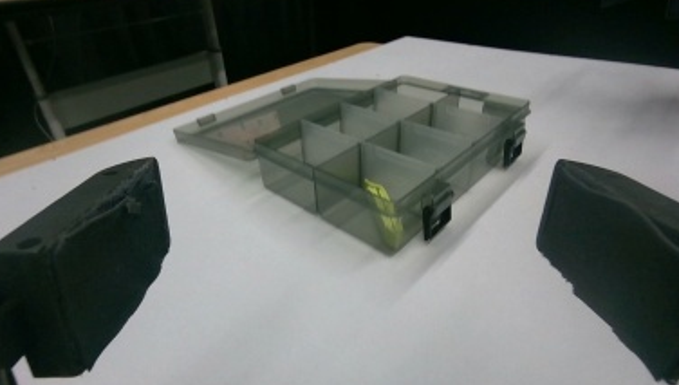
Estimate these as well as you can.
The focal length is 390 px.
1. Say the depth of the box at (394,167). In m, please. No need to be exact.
Roughly 0.27 meters.
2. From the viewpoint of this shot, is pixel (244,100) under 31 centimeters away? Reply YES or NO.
NO
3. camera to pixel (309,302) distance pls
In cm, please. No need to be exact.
Somewhere near 21 centimeters.
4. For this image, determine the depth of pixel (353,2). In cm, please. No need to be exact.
It's roughly 141 centimeters from the lens.
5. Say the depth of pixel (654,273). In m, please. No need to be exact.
It's roughly 0.07 meters from the lens.
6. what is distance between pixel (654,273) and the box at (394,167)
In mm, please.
About 206 millimeters.
